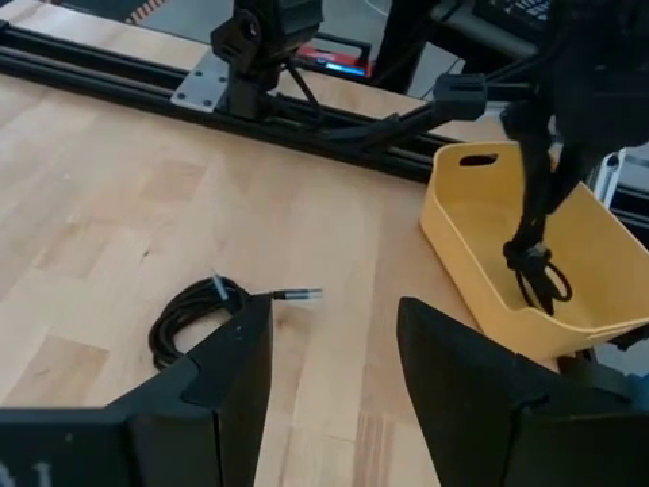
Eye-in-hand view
required lateral move for the yellow bin at pixel (625, 288) ... right
the yellow bin at pixel (625, 288) z distance from camera (mm) ... 371
